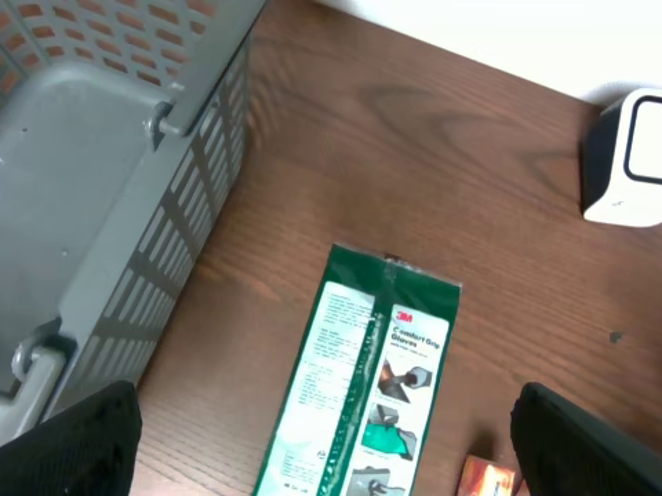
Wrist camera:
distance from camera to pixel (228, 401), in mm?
411
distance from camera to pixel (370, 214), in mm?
474
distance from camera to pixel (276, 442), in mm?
400
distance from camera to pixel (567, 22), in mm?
455
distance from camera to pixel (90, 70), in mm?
446
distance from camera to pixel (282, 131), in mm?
488
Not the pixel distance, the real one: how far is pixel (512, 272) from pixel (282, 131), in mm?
288
